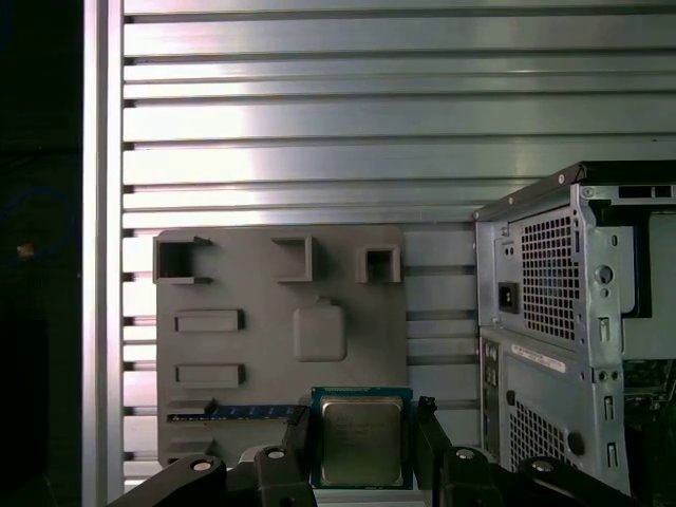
the slatted aluminium table at pixel x=318, y=106 z distance from camera - 383 mm
the grey moulded fixture plate at pixel x=265, y=350 z distance from camera - 367 mm
pixel x=337, y=90 z distance from camera - 384 mm
pixel x=618, y=244 z distance from camera - 205 mm
